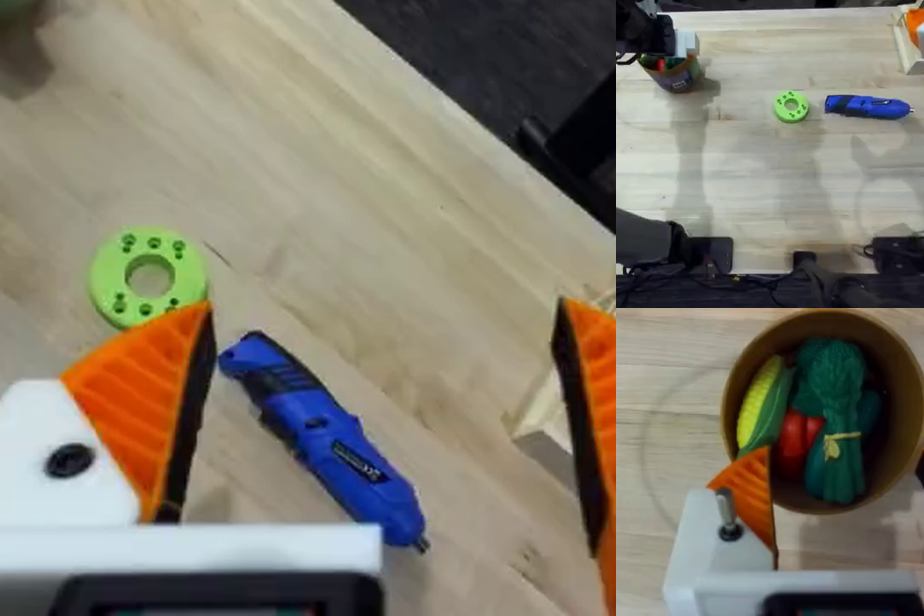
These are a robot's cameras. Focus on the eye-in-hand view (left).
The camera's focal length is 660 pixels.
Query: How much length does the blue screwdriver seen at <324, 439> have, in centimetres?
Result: 21.8cm
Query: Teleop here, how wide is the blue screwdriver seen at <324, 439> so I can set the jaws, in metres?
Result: 0.054m
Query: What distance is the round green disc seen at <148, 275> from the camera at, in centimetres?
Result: 53.9cm
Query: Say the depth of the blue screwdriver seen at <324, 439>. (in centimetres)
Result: 49.4cm
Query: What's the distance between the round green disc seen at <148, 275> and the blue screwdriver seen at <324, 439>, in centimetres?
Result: 19.6cm
